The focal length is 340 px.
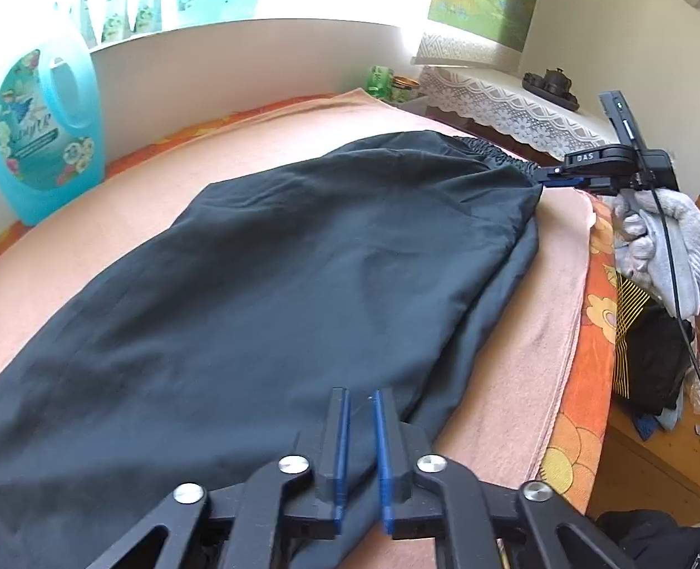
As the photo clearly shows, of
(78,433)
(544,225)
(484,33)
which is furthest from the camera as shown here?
(484,33)

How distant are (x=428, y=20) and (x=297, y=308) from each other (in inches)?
36.86

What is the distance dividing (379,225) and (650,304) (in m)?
0.658

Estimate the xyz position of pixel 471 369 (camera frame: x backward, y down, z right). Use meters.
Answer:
(-0.195, 0.051, 0.073)

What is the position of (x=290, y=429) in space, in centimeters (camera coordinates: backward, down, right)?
(-16.3, 7.4, -3.1)

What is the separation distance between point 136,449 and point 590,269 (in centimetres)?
44.0

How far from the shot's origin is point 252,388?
0.176 meters

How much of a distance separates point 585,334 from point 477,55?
1359 millimetres

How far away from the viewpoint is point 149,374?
0.164 m

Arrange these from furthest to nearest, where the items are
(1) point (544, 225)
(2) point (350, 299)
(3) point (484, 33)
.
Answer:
(3) point (484, 33) > (1) point (544, 225) > (2) point (350, 299)

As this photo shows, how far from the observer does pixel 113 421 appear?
142 millimetres

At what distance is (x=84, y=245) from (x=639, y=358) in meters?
0.858

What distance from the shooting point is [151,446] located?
0.462 feet

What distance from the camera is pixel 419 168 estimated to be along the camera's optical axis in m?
0.319

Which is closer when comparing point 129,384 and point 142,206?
point 129,384

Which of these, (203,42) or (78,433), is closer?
(78,433)

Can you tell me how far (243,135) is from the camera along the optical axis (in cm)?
45.8

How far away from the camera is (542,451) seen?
0.168 meters

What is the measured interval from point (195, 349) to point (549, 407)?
8.94 inches

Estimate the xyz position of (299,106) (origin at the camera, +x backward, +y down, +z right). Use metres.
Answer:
(-0.564, -0.326, -0.094)

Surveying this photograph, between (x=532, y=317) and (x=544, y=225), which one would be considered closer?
(x=532, y=317)

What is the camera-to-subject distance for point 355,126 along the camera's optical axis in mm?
528

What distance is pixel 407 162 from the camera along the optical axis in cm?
31.4
